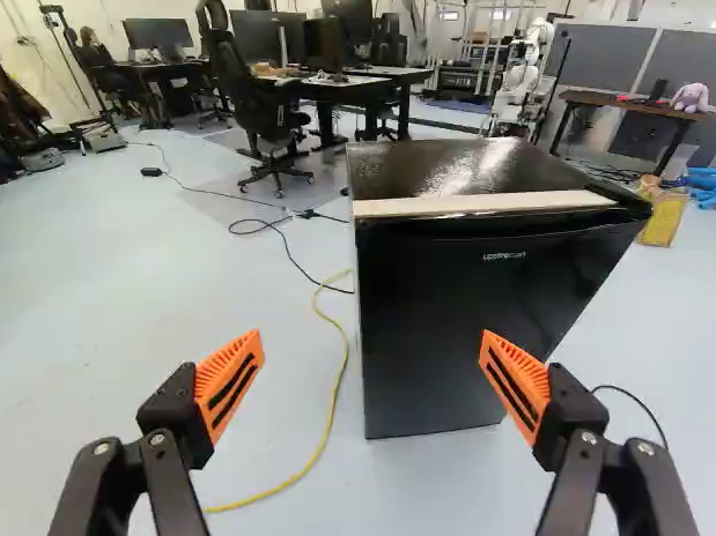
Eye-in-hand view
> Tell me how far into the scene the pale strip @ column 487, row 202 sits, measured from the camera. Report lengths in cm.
approximately 43.6 cm
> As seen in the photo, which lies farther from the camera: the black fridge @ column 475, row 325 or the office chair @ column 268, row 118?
the office chair
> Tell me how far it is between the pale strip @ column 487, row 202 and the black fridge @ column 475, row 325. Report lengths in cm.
approximately 24.5 cm
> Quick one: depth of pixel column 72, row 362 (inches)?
approximately 45.4 in
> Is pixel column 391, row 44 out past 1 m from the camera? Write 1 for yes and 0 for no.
1
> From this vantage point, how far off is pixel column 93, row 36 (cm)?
approximately 395.9 cm
